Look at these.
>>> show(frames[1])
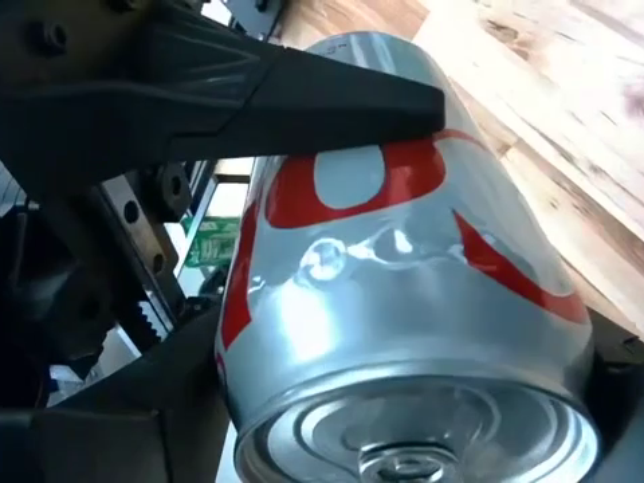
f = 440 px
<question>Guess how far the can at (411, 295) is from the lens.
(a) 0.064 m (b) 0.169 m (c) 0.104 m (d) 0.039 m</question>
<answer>(a)</answer>
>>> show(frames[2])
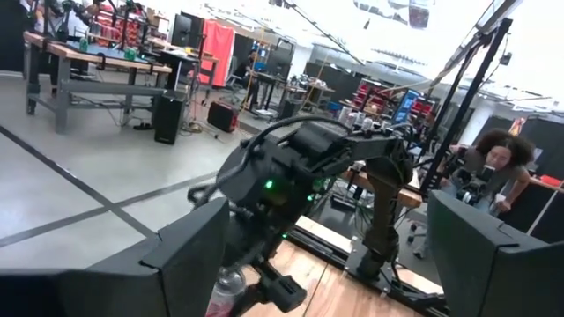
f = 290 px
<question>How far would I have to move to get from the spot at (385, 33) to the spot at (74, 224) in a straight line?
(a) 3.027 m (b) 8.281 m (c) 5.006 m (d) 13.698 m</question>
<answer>(c)</answer>
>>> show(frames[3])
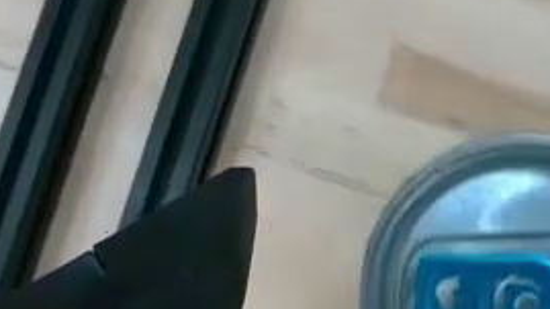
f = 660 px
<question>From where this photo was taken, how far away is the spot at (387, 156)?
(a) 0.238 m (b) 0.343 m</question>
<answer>(a)</answer>
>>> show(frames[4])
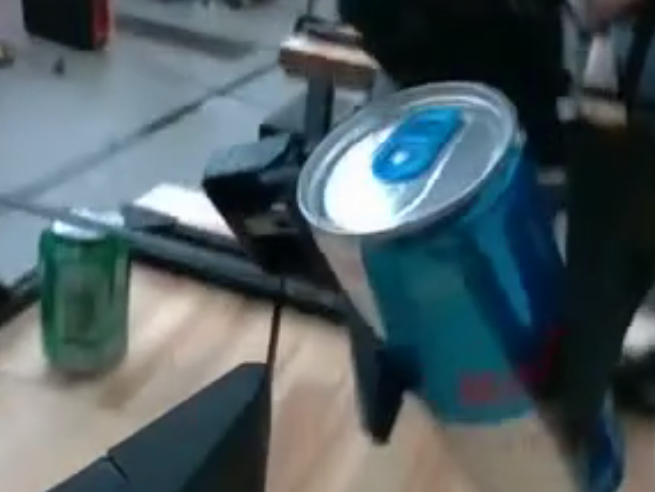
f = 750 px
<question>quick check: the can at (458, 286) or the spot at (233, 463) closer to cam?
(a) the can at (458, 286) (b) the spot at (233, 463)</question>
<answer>(b)</answer>
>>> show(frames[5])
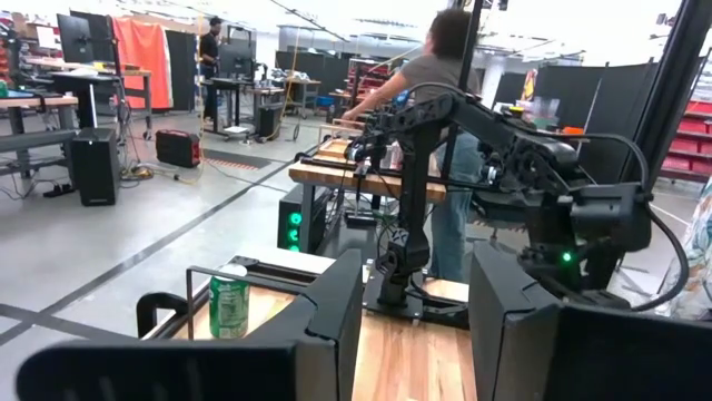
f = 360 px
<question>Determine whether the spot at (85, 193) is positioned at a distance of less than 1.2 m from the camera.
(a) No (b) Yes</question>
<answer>(a)</answer>
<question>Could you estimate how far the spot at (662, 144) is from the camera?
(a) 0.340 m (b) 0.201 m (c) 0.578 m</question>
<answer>(c)</answer>
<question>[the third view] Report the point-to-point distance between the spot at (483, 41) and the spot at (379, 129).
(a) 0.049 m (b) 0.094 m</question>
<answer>(a)</answer>
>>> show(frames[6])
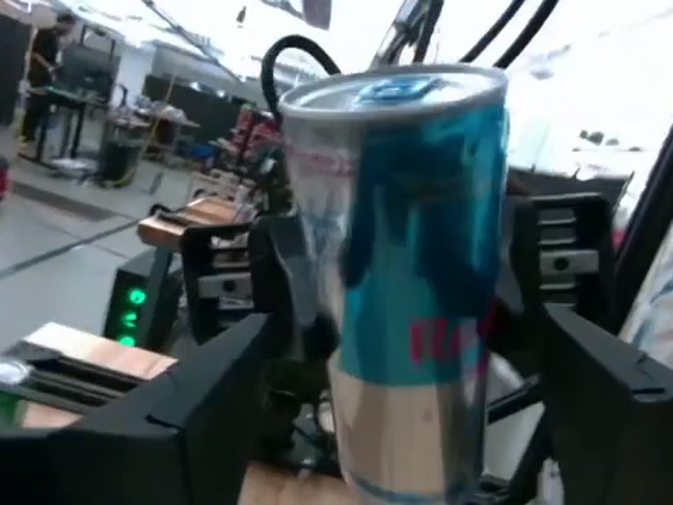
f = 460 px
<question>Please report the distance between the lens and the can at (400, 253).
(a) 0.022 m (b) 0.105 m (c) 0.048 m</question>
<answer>(b)</answer>
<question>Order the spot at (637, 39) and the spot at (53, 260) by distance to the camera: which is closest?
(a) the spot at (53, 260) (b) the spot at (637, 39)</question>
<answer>(a)</answer>
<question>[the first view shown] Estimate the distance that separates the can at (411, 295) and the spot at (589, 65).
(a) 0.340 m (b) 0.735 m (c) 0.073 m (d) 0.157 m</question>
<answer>(a)</answer>
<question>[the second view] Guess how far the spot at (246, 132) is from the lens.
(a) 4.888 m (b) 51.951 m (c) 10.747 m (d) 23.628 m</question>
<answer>(a)</answer>
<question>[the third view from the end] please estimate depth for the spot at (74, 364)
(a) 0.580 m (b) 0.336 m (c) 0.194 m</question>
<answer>(a)</answer>
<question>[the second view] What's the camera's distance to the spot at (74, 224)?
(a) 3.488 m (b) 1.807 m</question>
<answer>(b)</answer>
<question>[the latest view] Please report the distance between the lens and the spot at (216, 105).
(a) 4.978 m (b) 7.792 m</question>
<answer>(a)</answer>
